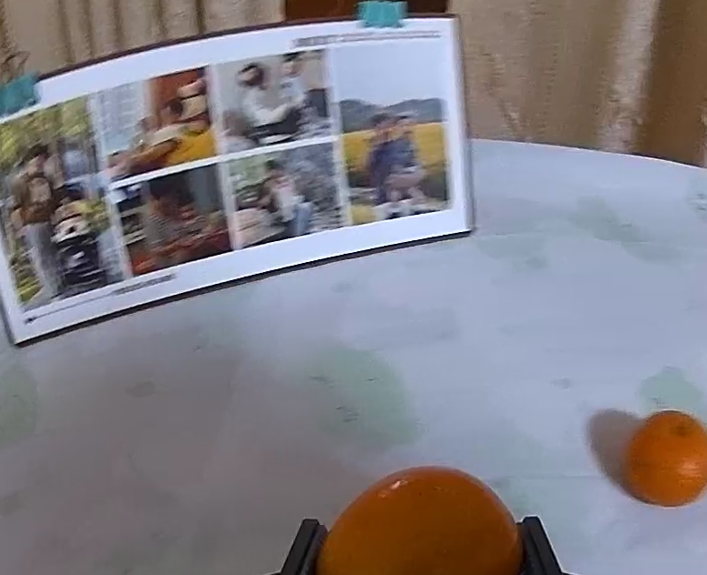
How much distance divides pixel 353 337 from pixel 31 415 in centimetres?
17.0

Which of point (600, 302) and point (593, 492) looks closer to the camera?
point (593, 492)

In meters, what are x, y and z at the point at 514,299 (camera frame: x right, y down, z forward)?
(0.088, 0.005, 0.299)

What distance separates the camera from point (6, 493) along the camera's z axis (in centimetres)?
20.4

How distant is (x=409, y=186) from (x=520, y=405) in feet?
0.51

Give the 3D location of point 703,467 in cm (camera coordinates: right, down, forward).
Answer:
(13.2, 6.4, 17.3)

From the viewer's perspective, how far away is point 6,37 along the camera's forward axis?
0.54 m

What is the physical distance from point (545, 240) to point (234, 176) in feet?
0.65

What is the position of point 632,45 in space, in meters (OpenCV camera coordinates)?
(0.284, -0.273, 0.508)

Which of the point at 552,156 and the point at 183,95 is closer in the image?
the point at 183,95

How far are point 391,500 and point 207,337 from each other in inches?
8.06

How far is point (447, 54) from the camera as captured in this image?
1.045ft

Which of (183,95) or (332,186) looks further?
(332,186)

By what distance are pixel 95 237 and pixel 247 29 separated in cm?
13.8

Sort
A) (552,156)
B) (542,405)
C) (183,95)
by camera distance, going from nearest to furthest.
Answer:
1. (542,405)
2. (183,95)
3. (552,156)

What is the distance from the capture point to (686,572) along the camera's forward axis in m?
0.16

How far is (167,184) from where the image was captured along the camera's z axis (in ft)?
0.96

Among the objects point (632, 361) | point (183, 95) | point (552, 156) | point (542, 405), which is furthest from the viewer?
point (552, 156)

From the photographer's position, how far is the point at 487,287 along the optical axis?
1.014 feet

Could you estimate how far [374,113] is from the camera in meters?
0.32

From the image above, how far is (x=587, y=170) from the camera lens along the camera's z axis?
1.355 ft

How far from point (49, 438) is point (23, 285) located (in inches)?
3.87

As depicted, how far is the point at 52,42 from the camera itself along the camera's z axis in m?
0.55
